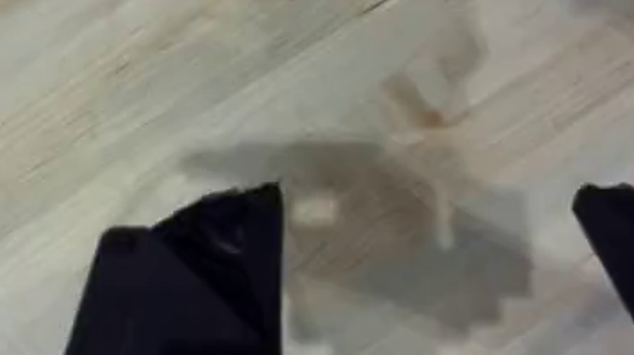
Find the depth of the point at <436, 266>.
42.0 centimeters
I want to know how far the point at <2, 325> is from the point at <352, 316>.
22.2 centimeters
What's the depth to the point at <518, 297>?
42.1 centimeters
